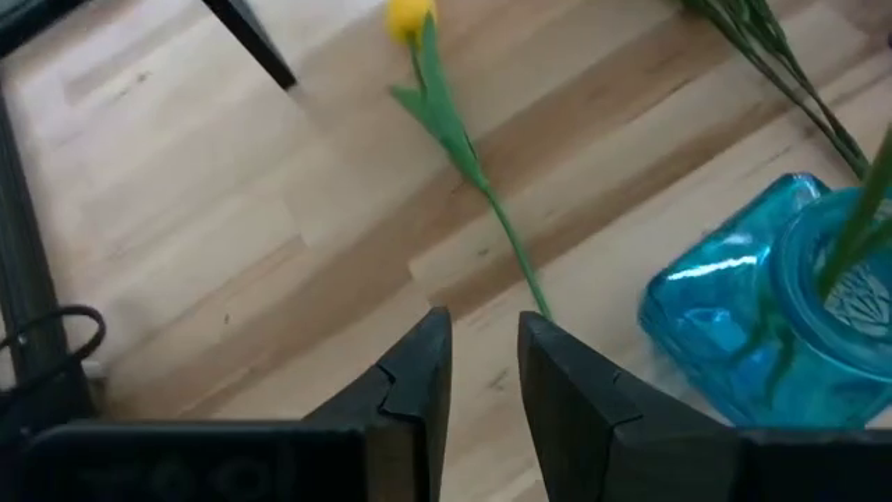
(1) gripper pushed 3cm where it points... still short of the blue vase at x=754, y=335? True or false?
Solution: False
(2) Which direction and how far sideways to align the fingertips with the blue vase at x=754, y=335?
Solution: Maybe 7.5cm to the right.
